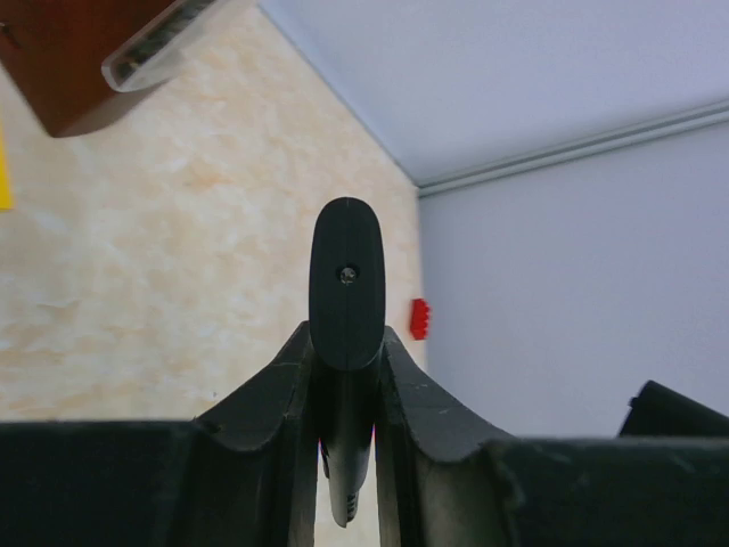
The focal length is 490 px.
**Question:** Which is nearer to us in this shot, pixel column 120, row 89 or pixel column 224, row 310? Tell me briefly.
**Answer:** Pixel column 120, row 89 is the nearer one.

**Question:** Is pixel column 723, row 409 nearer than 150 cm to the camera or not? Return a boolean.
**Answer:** True

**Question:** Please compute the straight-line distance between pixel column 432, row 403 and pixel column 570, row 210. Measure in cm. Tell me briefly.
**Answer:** Looks like 87.7 cm.

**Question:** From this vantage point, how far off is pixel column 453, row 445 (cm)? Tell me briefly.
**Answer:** About 7.1 cm from the camera.

